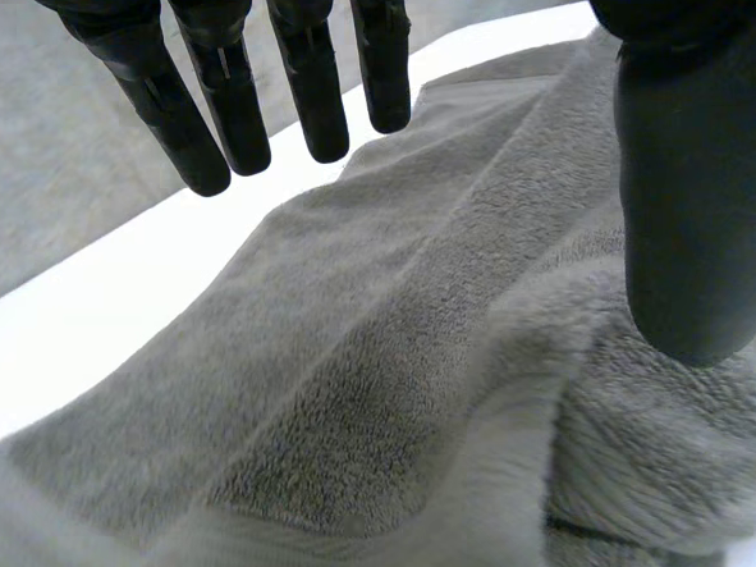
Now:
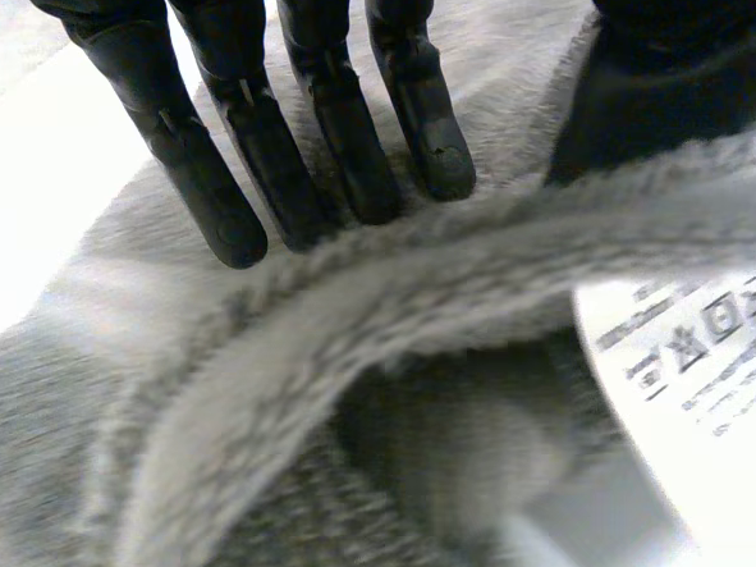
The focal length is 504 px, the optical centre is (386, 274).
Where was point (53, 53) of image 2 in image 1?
[104, 231]
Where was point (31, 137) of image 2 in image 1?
[62, 306]
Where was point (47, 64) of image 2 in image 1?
[98, 240]
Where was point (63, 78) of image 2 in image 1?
[103, 256]
